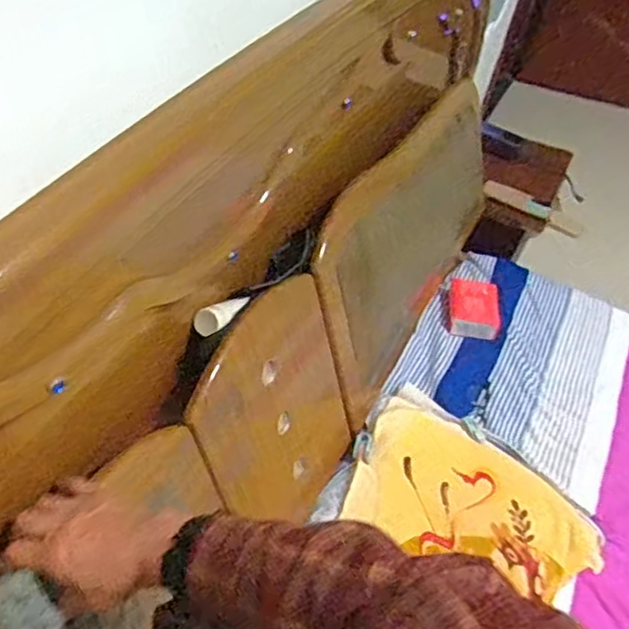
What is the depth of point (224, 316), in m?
0.733
